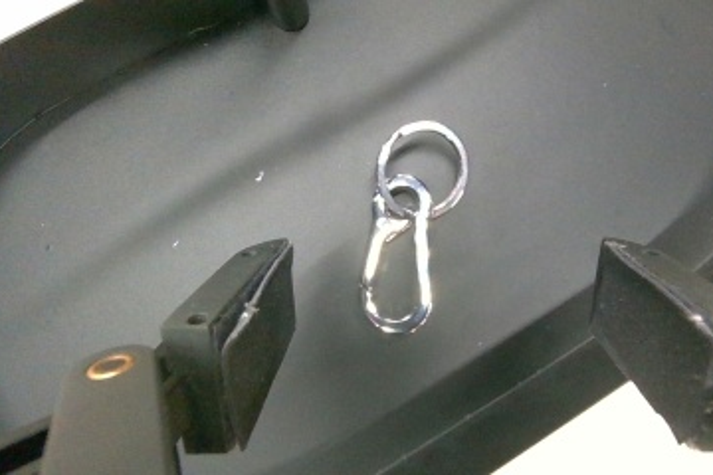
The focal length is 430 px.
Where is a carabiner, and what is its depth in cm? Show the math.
Position in the image: (389, 226)
Endpoints: (396, 177), (396, 331)
Size in pixels = 331 - 177 = 154 px
Physical size ~ 5.0 cm
Depth = focal length * physical size / size in pixels = 430 * 5.0 / 154 = 14.0 cm
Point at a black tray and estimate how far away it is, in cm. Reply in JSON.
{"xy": [630, 109], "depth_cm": 14.9}
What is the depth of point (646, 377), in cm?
8.1
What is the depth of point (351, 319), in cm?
13.8
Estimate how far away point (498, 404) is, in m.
0.142
